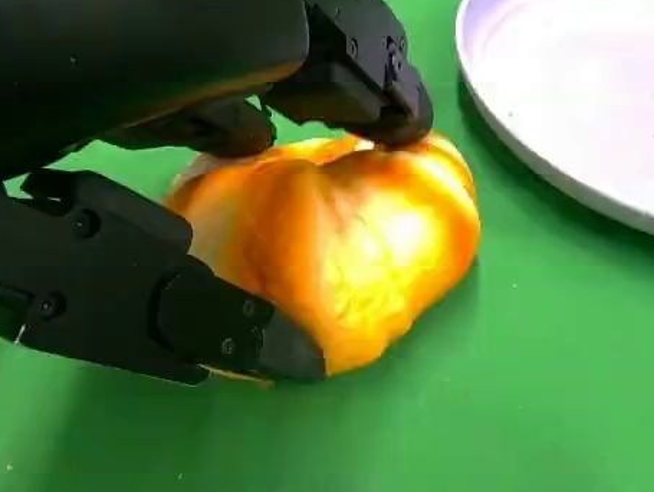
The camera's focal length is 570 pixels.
Checking: how far is the roll at (341, 243) from my camera right now in mm? Reply in plain English. About 140 mm from the camera.
Is point (627, 107) in front of point (72, 485), as seen from the camera? (Y/N) N.
What depth does the camera see point (173, 451) at in mm? Reply in plain English. Estimated at 158 mm.
